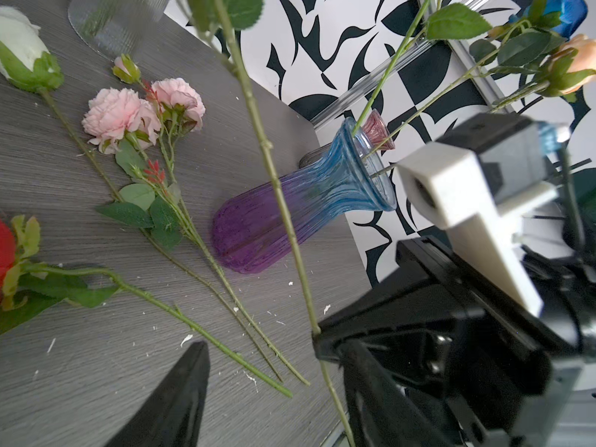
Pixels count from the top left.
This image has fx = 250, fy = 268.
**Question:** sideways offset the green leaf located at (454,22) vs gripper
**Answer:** right by 15.3 cm

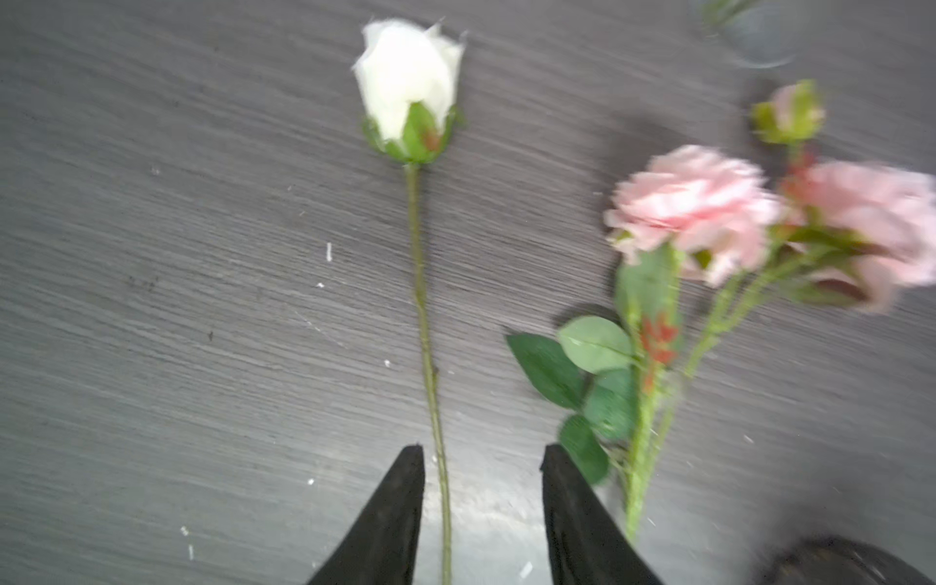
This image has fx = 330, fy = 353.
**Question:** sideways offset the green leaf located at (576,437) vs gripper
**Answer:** right by 5.6 cm

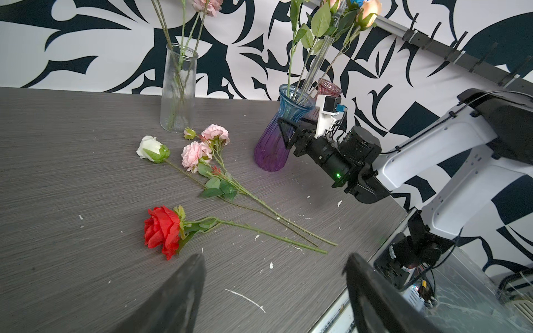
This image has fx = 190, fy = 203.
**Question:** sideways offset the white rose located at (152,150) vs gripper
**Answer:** left by 26.4 cm

